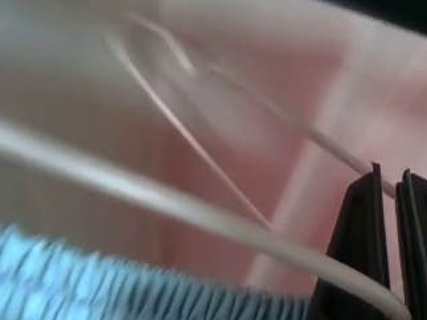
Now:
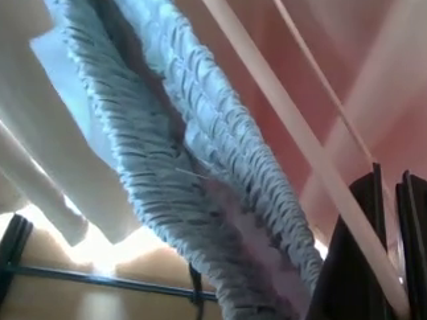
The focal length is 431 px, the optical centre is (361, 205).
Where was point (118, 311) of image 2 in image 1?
out of view
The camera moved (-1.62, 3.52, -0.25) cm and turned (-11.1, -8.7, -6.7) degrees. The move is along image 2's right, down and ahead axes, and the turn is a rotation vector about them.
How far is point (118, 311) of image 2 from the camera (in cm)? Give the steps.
In image 1: out of view, so can't triangulate
Estimated depth ≈ 91.2 cm
